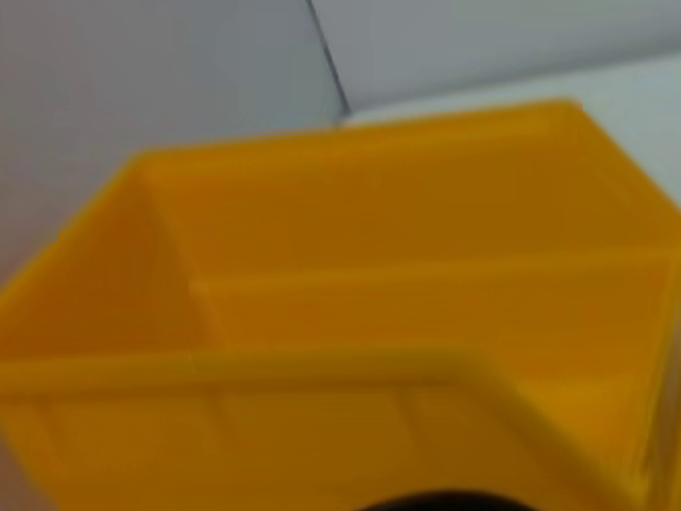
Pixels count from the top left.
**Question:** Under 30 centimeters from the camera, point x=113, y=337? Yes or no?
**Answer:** no

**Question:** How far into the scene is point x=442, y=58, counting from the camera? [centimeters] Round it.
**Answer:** It's roughly 77 centimeters from the lens.

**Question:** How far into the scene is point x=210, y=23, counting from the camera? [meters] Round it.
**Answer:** It's roughly 0.65 meters from the lens.

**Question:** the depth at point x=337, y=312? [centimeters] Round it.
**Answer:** Estimated at 50 centimeters.

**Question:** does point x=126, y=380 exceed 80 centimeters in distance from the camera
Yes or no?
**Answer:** no

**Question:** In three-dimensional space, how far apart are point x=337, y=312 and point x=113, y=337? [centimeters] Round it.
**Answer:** They're about 9 centimeters apart.

